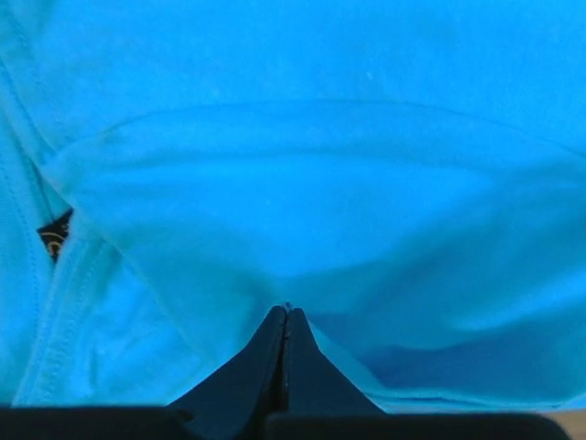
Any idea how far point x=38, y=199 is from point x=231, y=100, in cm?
My estimate is 7.0 centimeters.
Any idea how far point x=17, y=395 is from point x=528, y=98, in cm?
My estimate is 20.1 centimeters.
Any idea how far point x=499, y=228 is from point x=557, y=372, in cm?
My estimate is 5.9 centimeters.
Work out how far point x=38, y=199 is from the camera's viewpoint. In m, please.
Roughly 0.166 meters from the viewpoint.
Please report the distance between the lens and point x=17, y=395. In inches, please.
I'd say 7.3 inches.
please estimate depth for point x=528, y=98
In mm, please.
It's about 156 millimeters away.
